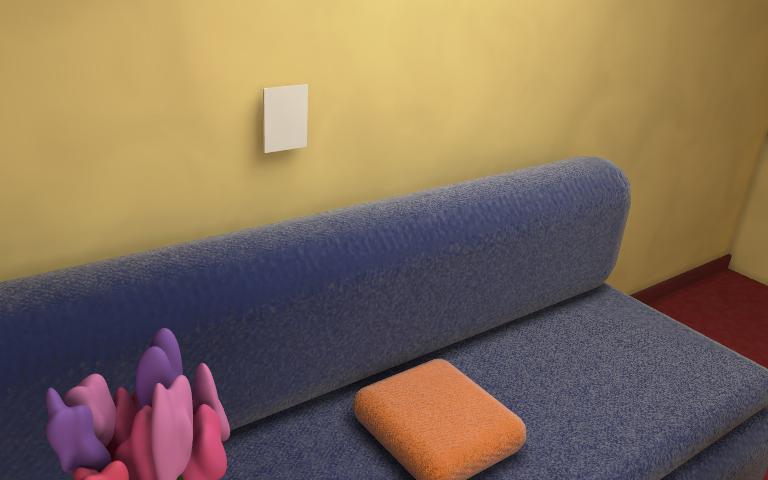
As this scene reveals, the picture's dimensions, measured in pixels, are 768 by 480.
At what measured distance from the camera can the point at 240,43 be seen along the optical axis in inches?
78.37

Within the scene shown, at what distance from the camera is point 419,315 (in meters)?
2.20

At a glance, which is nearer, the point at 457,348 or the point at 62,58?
the point at 62,58

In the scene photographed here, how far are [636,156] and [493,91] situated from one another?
118.2cm

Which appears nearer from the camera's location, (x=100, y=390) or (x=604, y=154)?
(x=100, y=390)

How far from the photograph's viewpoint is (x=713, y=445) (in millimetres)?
2303

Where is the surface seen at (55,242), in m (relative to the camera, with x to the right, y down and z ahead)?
(-0.910, 0.007, 1.898)

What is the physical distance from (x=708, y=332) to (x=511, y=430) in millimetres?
2476

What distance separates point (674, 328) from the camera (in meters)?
2.67

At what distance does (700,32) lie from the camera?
3.39 m

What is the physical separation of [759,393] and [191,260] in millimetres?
1956

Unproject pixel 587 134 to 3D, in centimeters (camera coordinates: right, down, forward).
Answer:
(94.1, -48.8, 316.7)

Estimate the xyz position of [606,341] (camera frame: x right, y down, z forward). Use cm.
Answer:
(83.0, 37.9, 255.7)

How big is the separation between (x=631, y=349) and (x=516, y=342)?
426 millimetres

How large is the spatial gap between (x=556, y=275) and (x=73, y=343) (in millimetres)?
1712

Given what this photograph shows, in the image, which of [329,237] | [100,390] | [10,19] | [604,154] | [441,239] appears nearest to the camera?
[100,390]

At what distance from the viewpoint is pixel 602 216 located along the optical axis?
262.0cm

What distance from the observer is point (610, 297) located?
286.0 centimetres

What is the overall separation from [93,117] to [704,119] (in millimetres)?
3194

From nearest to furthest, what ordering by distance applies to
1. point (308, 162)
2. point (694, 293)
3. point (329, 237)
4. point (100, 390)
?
point (100, 390) < point (329, 237) < point (308, 162) < point (694, 293)

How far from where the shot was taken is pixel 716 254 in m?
4.54

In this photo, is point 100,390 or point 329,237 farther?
point 329,237

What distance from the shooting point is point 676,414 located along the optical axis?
2200 mm
